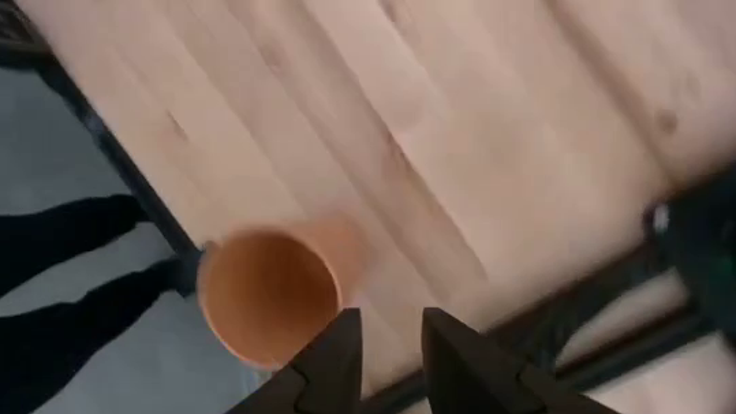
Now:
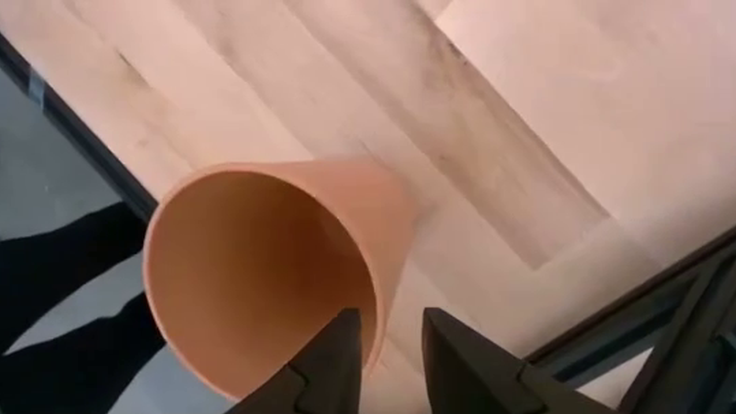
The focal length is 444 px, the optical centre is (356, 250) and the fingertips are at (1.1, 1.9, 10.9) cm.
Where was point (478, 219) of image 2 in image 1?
[407, 265]
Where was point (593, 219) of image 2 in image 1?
[478, 275]
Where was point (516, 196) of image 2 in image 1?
[433, 253]
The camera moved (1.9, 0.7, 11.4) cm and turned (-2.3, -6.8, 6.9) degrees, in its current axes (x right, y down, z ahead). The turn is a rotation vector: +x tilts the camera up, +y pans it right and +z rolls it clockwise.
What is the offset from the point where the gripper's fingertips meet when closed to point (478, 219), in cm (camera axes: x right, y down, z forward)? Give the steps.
In image 1: (407, 265)
Lens distortion: small
Corrected for the turn = (407, 265) rotated by (2.3, 6.8, -6.9) degrees = (462, 238)
Parallax in y = 238 − 219 = 19 px
Pixels from centre = 238 − 250 = -12 px
Depth = (focal length × move down − pixels from centre × move ahead) ÷ parallax = (444 × 0.7 − (-12) × 11.4) ÷ 19 = (310.8 − (-136.8)) ÷ 19 = 447.6 ÷ 19 = 23.6 cm
Right of the camera = (x − centre x) × depth ÷ focal length = (478 − 356) × 23.6 ÷ 444 = 6.5 cm
Down from the camera = (y − centre y) × depth ÷ focal length = (219 − 250) × 23.6 ÷ 444 = -1.6 cm
Offset = (right, down, depth) − fingertips = (6.5, -1.6, 23.6) − (1.1, 1.9, 10.9) = (5.4, -3.5, 12.7) cm
If I closed now, would that point be between the fingertips? no
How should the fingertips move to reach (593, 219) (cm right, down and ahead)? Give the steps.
In image 1: (478, 275)
Lens distortion: small
Corrected for the turn = (478, 275) rotated by (2.3, 6.8, -6.9) degrees = (538, 239)
Parallax in x = 538 − 593 = -55 px
Pixels from centre = 538 − 356 = 182 px
Depth = (focal length × move right − pixels from centre × move ahead) ÷ parallax = (444 × 1.9 − 182 × 11.4) ÷ (-55) = (843.6 − 2074.8) ÷ (-55) = -1231.2 ÷ (-55) = 22.4 cm
Right of the camera = (x − centre x) × depth ÷ focal length = (593 − 356) × 22.4 ÷ 444 = 12.0 cm
Down from the camera = (y − centre y) × depth ÷ focal length = (219 − 250) × 22.4 ÷ 444 = -1.6 cm
Offset = (right, down, depth) − fingertips = (12.0, -1.6, 22.4) − (1.1, 1.9, 10.9) = (10.9, -3.5, 11.5) cm
If I closed now, would that point be between the fingertips? no
